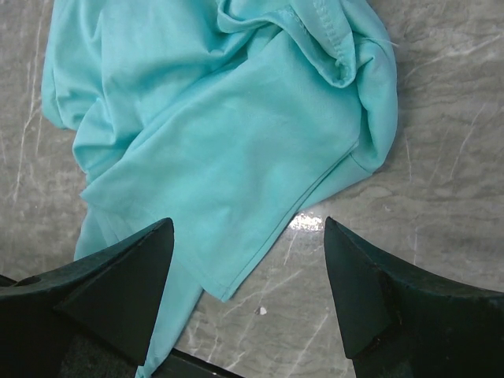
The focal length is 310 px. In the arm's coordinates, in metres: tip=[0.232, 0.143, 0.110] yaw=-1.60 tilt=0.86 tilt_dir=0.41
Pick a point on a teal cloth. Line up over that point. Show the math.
Teal cloth: pixel (221, 116)
Spot straight below the gripper: (308, 198)
Gap right in the image: about -0.058 m
Gap up in the image: about 0.061 m
Image right, in the arm's axes = (cos(yaw), sin(yaw)) = (cos(-1.60), sin(-1.60)) = (-0.029, -1.000)
Image up, in the arm's axes = (-sin(yaw), cos(yaw)) = (1.000, -0.029)
Move = gap right * image right + gap up * image up = -0.058 * (-0.029, -1.000) + 0.061 * (1.000, -0.029) = (0.063, 0.056) m
New position = tip + move = (0.232, 0.143) + (0.063, 0.056) = (0.295, 0.199) m
Distance to move = sqrt(0.063^2 + 0.056^2) = 0.084 m
Lined up before moving (within 0.02 m)? 0.084 >= 0.02, so no
